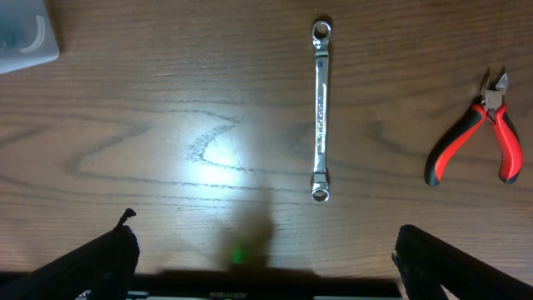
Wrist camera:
- Gripper-to-slim silver metal wrench alignment offset, please. A rough figure will do. Reply in plain English.
- Jog 2 inches to the right and 0 inches up.
- Along the gripper's pointing direction, how far is the fingertip plane from the slim silver metal wrench? A rough figure will do. Reply in plain English.
- 6 inches forward.
